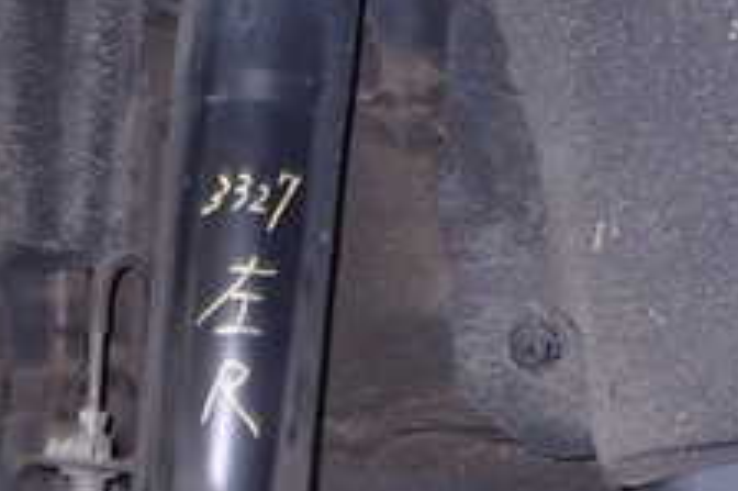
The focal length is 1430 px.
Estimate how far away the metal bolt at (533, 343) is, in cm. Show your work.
Edge pixels: (536, 312), (536, 374)
Actual size ≈ 2.9 cm
Size in pixels = 374 − 312 = 62 px
Distance from the camera = focal length × actual size / size in pixels = 1430 × 2.9 / 62 = 66.9 cm
